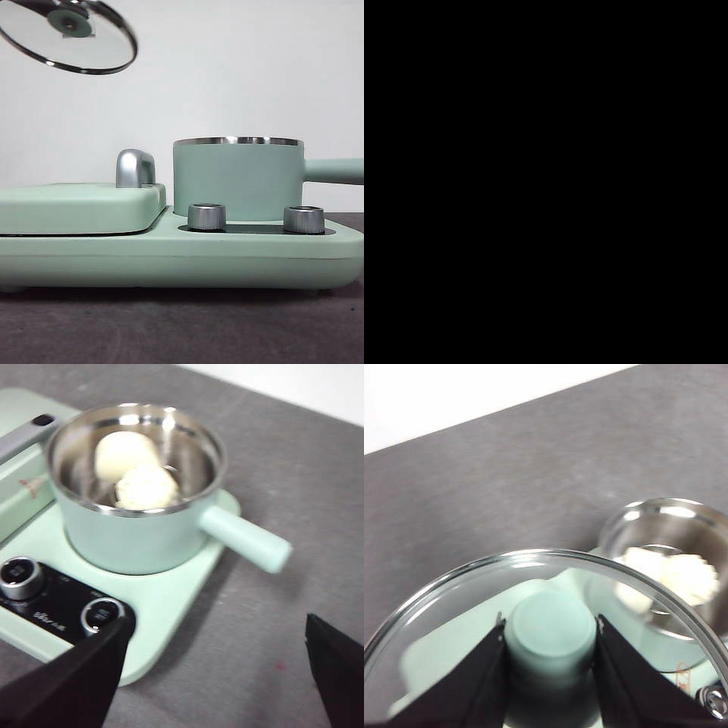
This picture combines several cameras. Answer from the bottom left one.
Operator: Which one is more in the foreground, the smooth bun @ column 123, row 450 or the desk @ column 347, row 517? Answer in a sentence.
Robot: Of the two, the smooth bun @ column 123, row 450 and the desk @ column 347, row 517, the one nearest the camera is the smooth bun.
Operator: At what distance from the camera does the round bun @ column 147, row 486 appear? No need to be exact. Answer in a sentence.
Robot: The round bun @ column 147, row 486 lies at roughly 12in from the camera.
